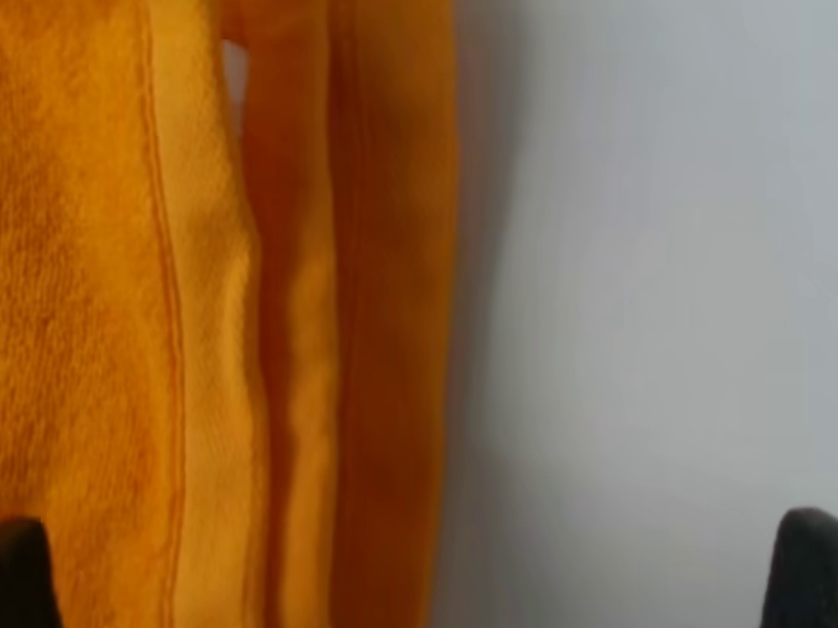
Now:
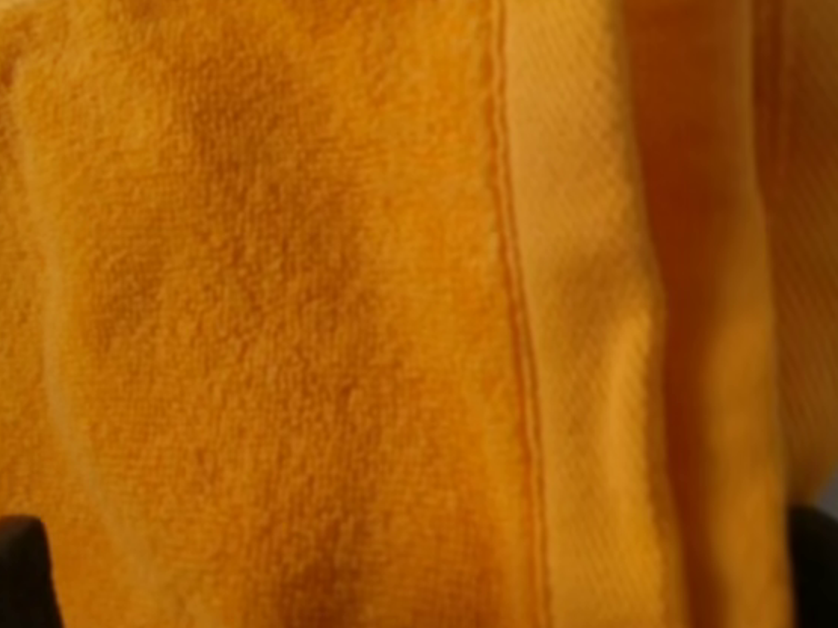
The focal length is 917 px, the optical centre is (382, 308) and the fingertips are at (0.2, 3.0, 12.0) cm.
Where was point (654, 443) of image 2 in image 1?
[249, 342]
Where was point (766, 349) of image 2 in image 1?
[327, 281]
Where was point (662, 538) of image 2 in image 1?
[253, 406]
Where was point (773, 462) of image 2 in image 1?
[330, 357]
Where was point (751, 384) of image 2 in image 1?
[316, 304]
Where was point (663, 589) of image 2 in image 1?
[253, 441]
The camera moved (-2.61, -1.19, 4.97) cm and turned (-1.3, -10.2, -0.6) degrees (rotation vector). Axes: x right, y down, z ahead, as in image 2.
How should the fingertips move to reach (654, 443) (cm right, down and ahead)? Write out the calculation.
In image 1: (249, 342)
Lens distortion: small
Without the rotation = (249, 342) rotated by (1.3, 10.2, 0.6) degrees = (413, 320)
Shift in x = 413 − 654 = -241 px
Pixels from centre = 413 − 382 = 31 px
Depth = (focal length × move right − pixels from centre × move ahead) ÷ shift = (917 × (-2.61) − 31 × 4.97) ÷ (-241) = (-2393.37 − 154.07) ÷ (-241) = -2547.44 ÷ (-241) = 10.6 cm
Right of the camera = (x − centre x) × depth ÷ focal length = (654 − 382) × 10.6 ÷ 917 = 3.1 cm
Down from the camera = (y − centre y) × depth ÷ focal length = (443 − 308) × 10.6 ÷ 917 = 1.6 cm
Offset = (right, down, depth) − fingertips = (3.1, 1.6, 10.6) − (0.2, 3.0, 12.0) = (2.9, -1.4, -1.4) cm
Between the fingers? no
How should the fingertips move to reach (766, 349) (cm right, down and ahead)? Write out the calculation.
In image 1: (327, 281)
Lens distortion: small
Without the rotation = (327, 281) rotated by (1.3, 10.2, 0.6) degrees = (491, 260)
Shift in x = 491 − 766 = -275 px
Pixels from centre = 491 − 382 = 109 px
Depth = (focal length × move right − pixels from centre × move ahead) ÷ shift = (917 × (-2.61) − 109 × 4.97) ÷ (-275) = (-2393.37 − 541.73) ÷ (-275) = -2935.1 ÷ (-275) = 10.7 cm
Right of the camera = (x − centre x) × depth ÷ focal length = (766 − 382) × 10.7 ÷ 917 = 4.5 cm
Down from the camera = (y − centre y) × depth ÷ focal length = (349 − 308) × 10.7 ÷ 917 = 0.5 cm
Offset = (right, down, depth) − fingertips = (4.5, 0.5, 10.7) − (0.2, 3.0, 12.0) = (4.3, -2.5, -1.3) cm
Between the fingers? no
